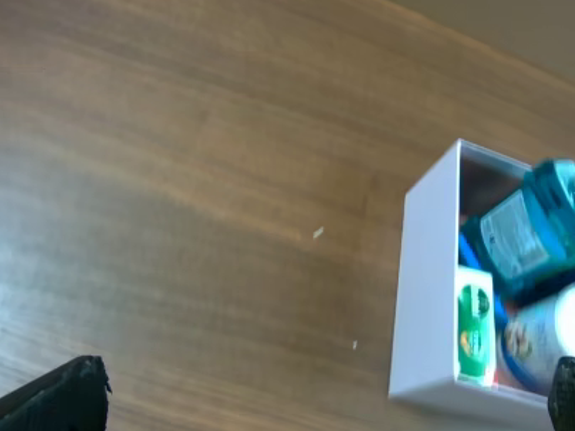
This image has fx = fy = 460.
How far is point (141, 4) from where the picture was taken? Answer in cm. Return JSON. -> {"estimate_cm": 46.6}
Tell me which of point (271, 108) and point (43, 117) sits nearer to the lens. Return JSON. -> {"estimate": "point (43, 117)"}
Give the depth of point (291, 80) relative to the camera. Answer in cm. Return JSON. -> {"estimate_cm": 47.1}
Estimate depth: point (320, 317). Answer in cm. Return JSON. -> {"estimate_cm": 36.2}
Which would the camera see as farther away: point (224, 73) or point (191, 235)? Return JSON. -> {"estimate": "point (224, 73)"}
